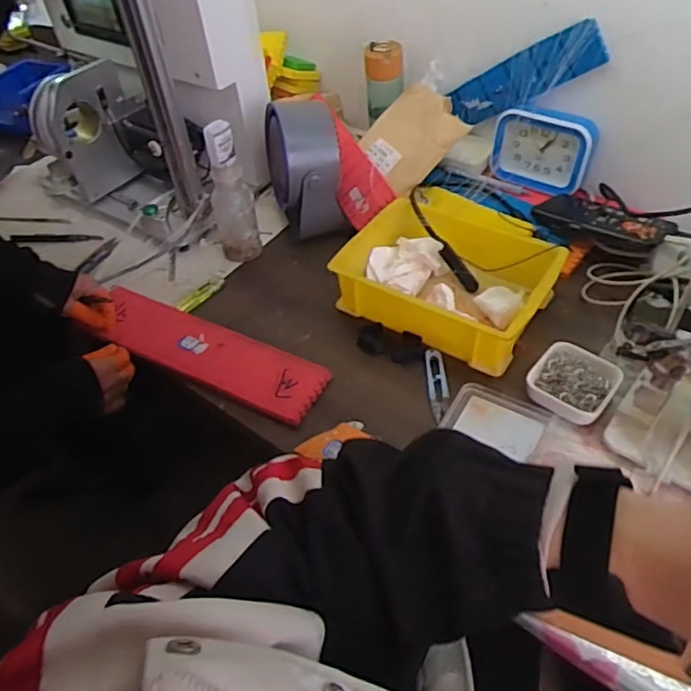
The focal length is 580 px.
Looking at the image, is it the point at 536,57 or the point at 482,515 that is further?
the point at 536,57

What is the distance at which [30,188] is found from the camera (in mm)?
1041

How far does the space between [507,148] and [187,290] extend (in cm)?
52.0

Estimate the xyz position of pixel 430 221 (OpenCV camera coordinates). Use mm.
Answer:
(111, -161, 749)

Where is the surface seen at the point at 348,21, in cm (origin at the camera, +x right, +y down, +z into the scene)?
(0.6, -53.4, 95.1)

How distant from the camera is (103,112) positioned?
88.3cm

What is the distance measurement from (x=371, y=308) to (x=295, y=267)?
16.8 centimetres

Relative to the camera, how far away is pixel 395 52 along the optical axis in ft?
2.821

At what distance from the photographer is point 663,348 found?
0.507m

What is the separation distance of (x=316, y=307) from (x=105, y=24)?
0.527m

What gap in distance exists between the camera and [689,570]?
24.5cm

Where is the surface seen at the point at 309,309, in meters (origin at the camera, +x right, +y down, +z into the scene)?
(-0.048, -0.048, 0.765)

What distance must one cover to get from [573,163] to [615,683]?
0.651m

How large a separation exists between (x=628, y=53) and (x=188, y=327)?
65.2 centimetres

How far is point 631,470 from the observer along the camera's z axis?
1.842ft

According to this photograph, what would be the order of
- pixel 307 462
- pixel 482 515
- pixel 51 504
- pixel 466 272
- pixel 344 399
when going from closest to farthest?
pixel 482 515
pixel 307 462
pixel 344 399
pixel 466 272
pixel 51 504

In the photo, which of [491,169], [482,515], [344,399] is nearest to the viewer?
[482,515]

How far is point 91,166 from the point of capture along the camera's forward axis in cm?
90.2

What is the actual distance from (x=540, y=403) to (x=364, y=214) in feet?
1.192

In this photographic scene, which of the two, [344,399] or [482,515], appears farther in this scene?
[344,399]

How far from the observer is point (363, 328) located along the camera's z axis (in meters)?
0.713

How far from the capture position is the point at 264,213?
88.5 centimetres

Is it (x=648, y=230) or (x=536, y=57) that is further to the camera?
(x=536, y=57)
